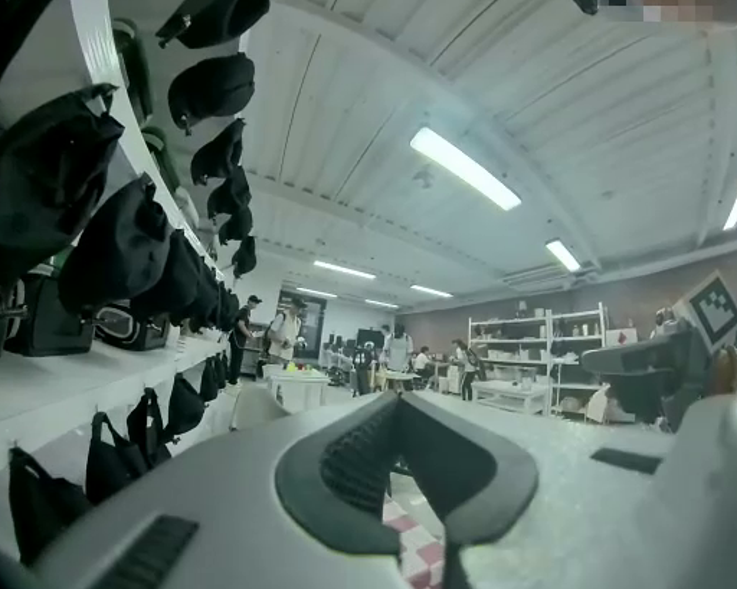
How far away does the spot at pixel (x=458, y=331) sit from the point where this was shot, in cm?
497.1 centimetres.

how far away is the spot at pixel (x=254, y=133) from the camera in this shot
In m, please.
1.671 metres.

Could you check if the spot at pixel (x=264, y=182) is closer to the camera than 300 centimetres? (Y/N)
Y.

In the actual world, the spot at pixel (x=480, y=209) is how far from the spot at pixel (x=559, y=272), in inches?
95.0 inches.

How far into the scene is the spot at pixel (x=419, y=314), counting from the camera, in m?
5.675 metres.

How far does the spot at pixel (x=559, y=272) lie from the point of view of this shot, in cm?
313.7 centimetres.

